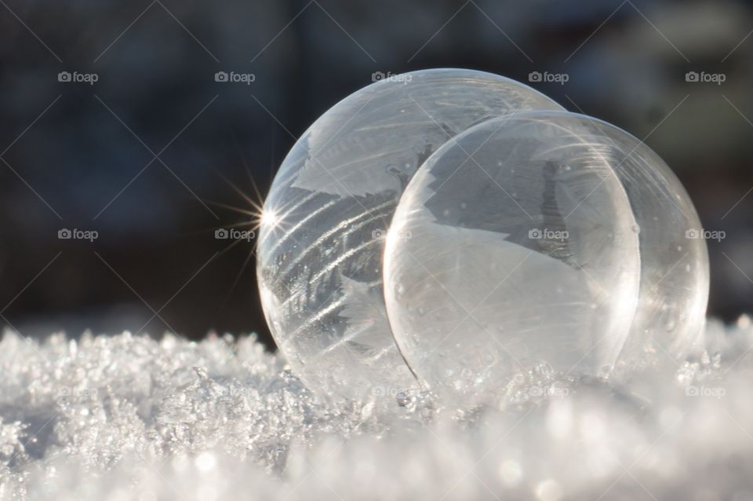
(1) For a two-finger grasp, how wide is the smaller frozen bubble @ (542, 254)?
Solution: I'd say 4.4 centimetres.
